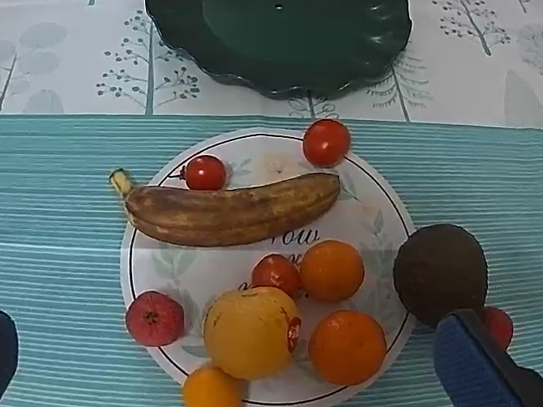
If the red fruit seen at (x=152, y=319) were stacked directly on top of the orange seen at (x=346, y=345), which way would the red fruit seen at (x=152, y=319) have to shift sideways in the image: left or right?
right
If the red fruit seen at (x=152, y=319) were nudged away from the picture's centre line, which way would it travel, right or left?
left
